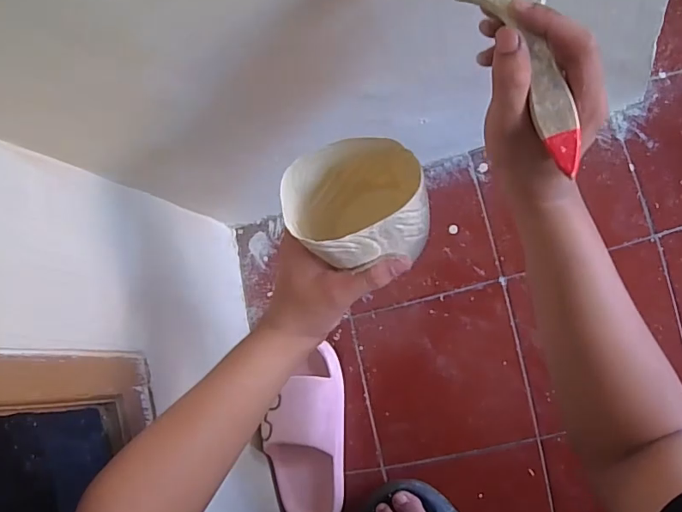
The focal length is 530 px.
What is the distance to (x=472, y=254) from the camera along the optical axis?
0.628 meters

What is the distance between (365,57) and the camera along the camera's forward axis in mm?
420

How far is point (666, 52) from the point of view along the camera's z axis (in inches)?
22.33

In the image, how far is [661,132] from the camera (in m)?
0.561

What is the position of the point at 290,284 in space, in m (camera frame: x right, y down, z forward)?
(-0.037, 0.021, 0.390)

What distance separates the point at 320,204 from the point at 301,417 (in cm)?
31.2

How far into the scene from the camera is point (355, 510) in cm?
61.3

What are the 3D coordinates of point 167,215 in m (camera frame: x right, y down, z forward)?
(-0.208, -0.048, 0.609)

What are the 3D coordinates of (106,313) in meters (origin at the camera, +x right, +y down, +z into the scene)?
(-0.230, 0.055, 0.478)

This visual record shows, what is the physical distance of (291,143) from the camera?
571mm

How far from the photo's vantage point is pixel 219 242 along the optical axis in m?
0.701

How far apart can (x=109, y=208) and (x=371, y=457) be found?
43.2 centimetres

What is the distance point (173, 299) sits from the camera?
23.07 inches

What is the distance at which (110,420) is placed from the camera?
462 mm
